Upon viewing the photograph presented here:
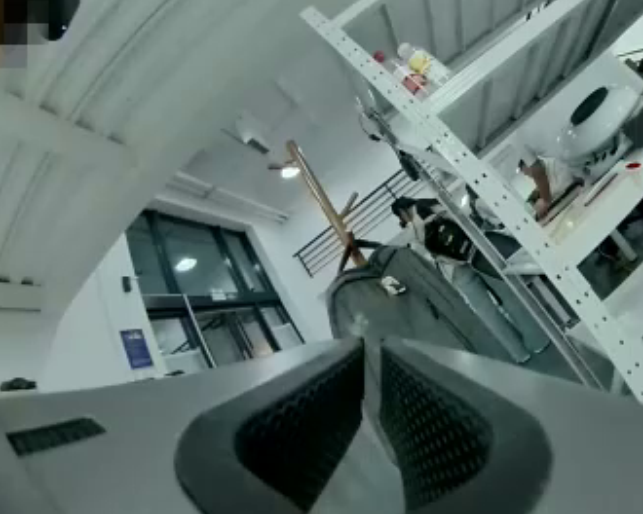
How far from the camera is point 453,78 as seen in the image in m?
0.57

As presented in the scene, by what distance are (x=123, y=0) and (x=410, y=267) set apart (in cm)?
179.0

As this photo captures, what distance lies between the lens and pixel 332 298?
0.70m

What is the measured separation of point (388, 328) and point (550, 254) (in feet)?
1.17

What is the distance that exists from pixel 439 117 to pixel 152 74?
172.6 centimetres

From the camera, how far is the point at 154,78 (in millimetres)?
1471

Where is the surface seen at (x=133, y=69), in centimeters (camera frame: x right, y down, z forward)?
(-113.7, -100.3, 135.5)

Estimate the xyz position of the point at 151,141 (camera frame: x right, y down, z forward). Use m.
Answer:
(-1.159, -0.709, 1.751)

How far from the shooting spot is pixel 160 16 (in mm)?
1170

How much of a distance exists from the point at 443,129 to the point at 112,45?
1751mm

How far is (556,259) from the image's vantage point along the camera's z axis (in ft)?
1.54

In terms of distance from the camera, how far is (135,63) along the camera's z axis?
1330mm

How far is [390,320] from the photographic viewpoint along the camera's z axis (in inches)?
24.44

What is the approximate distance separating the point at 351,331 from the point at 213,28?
178.7 cm

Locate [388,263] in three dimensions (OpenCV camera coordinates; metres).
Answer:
(0.158, 0.019, 0.694)

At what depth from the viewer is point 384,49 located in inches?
34.38

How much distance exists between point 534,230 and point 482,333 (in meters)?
0.23

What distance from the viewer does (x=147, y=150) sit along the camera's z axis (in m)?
1.75
